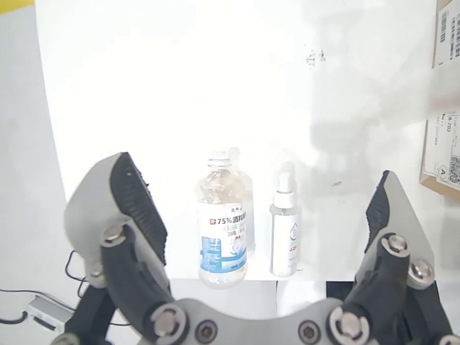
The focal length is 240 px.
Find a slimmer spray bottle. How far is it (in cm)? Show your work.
Pixel: (285, 226)
Edges: (285, 162), (285, 277)
Span in the image = 277 - 162 = 115 px
Actual span ≈ 15.5 cm
Distance = focal length · actual span / span in the image = 240 · 15.5 / 115 = 32.3 cm
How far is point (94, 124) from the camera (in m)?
0.360
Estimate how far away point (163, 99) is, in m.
0.340
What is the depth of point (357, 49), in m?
0.297
